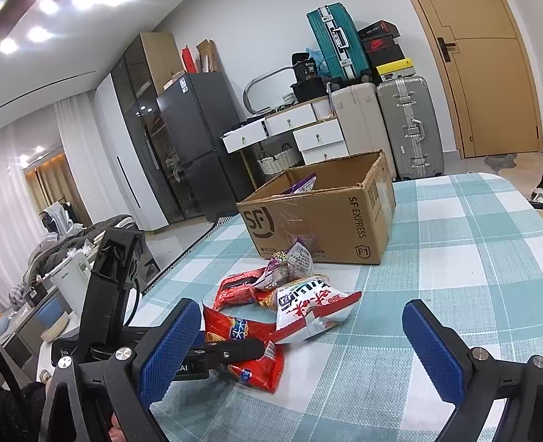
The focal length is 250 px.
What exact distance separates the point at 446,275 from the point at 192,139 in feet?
7.55

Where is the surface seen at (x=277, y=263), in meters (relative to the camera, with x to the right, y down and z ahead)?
(0.006, 0.046, 0.269)

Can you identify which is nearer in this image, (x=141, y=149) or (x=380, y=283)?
(x=380, y=283)

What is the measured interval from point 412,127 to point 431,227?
4.360ft

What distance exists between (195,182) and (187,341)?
2454 millimetres

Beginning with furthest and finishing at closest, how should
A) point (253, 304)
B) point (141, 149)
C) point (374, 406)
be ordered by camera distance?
point (141, 149), point (253, 304), point (374, 406)

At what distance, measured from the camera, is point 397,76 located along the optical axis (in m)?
1.29

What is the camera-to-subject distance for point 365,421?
0.391 ft

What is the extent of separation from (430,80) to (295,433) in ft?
7.20

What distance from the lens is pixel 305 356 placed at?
198 millimetres

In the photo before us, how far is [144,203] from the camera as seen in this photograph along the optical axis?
3.12 metres

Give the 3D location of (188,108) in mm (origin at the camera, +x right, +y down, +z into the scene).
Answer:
(-776, -1020, 1992)

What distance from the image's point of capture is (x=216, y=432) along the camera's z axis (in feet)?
0.48

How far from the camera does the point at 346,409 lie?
0.13m

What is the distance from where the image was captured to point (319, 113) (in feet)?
5.23

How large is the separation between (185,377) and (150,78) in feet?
9.46

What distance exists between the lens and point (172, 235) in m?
2.83

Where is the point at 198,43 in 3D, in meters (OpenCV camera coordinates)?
(-0.879, -1.975, 2.143)

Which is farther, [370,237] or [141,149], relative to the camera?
[141,149]

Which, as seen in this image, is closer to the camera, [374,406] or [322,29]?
[374,406]

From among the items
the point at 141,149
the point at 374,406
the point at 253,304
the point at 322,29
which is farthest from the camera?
the point at 141,149

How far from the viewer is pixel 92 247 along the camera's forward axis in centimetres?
121.8

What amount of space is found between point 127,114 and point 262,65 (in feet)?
5.89
